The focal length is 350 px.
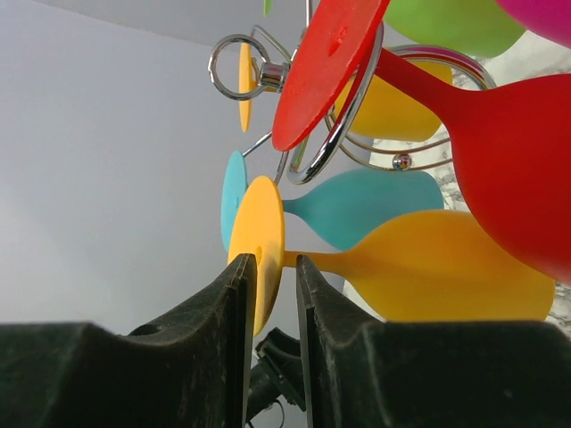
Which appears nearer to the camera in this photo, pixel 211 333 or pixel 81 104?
pixel 211 333

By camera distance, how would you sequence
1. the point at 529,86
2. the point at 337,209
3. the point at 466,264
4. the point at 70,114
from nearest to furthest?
1. the point at 529,86
2. the point at 466,264
3. the point at 337,209
4. the point at 70,114

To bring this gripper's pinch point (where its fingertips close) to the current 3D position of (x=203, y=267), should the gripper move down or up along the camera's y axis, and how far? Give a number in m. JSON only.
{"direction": "down", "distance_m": 0.096}

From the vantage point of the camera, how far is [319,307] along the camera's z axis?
0.087m

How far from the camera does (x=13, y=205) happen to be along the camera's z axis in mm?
680

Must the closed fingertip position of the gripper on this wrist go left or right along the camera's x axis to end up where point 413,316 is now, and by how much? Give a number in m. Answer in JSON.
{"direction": "right", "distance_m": 0.064}

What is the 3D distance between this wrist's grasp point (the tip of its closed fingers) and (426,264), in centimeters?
7.2

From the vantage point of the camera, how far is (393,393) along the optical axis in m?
0.030

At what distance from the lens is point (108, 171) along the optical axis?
0.713 metres

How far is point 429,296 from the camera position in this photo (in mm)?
162

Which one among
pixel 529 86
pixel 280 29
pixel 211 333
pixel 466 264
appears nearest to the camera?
pixel 211 333

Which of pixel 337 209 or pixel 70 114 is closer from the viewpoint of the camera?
pixel 337 209

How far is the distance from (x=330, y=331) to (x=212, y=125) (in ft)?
2.415

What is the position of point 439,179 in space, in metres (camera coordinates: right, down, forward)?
(0.240, -0.059, 0.553)

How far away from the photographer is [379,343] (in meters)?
0.033

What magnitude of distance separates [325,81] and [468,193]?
0.241 feet

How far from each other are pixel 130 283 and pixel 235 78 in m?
0.498

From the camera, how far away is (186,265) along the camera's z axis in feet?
2.542

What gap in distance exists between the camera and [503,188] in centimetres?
11.8

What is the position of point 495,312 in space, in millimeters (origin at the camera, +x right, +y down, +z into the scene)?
(101, 47, 169)

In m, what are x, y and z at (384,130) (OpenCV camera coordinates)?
(0.084, -0.076, 0.307)

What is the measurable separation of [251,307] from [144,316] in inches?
28.39

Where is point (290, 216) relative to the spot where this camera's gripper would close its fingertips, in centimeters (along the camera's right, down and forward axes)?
(1.1, -2.0, 66.8)

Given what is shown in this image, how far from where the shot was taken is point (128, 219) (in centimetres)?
73.4

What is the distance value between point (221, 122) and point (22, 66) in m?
0.381

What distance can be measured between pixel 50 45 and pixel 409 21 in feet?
2.325
